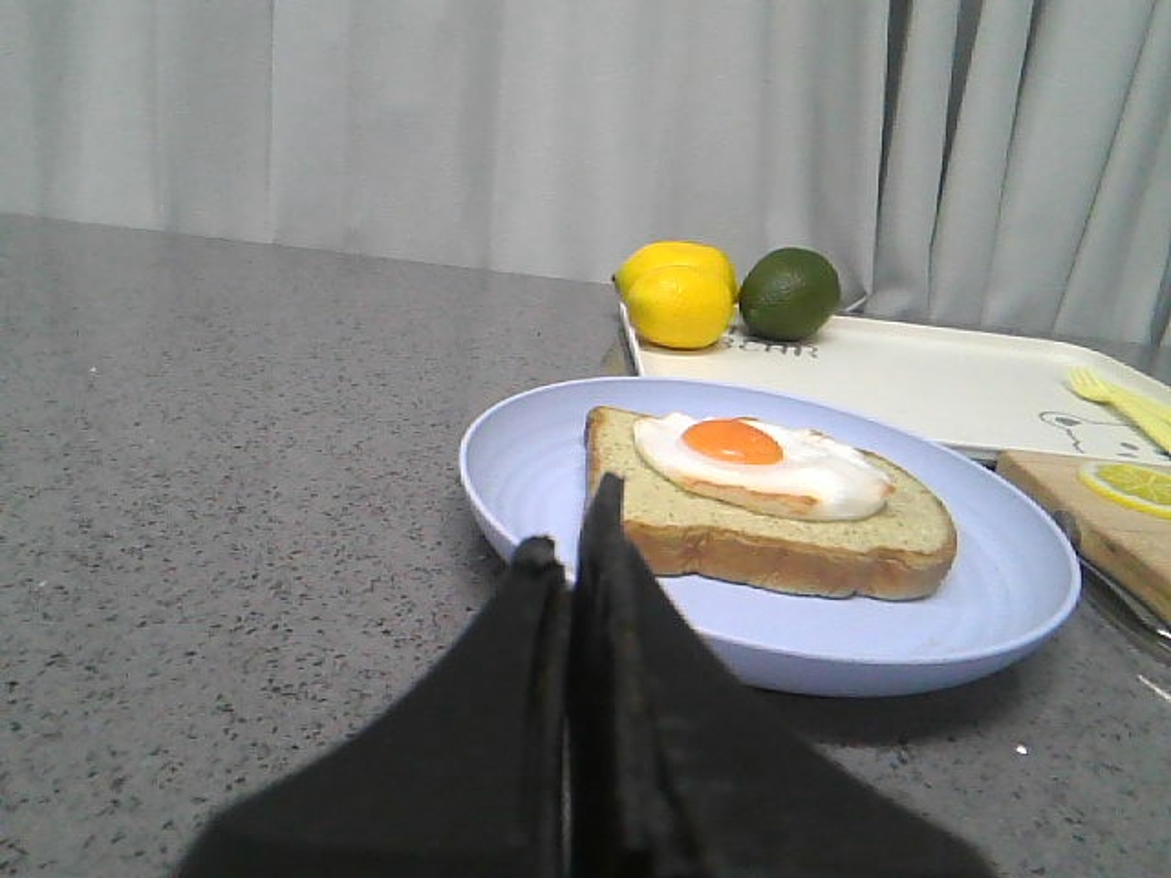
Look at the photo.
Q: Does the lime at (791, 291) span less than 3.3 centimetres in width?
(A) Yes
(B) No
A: (B)
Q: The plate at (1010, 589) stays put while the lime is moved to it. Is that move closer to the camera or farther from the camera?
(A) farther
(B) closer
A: (B)
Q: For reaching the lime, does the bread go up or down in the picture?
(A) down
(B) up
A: (B)
